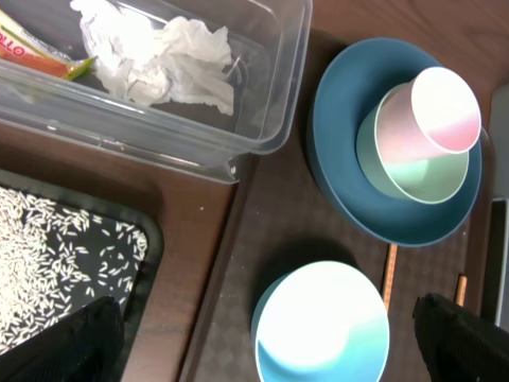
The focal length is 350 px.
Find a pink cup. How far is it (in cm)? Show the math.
Position in the image: (429, 115)
Edges: (377, 122), (477, 105)
Span in pixels = sqrt((477 - 377)^2 + (122 - 105)^2) = 101 px
True span: about 8.7 cm
Distance from the camera = focal length * true span / span in pixels = 350 * 8.7 / 101 = 30.1 cm
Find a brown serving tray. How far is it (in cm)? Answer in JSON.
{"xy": [288, 231], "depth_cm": 32.0}
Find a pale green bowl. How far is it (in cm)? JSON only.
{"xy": [425, 180], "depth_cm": 34.3}
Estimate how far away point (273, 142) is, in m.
0.213
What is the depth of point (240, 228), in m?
0.304
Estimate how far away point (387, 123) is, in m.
0.306
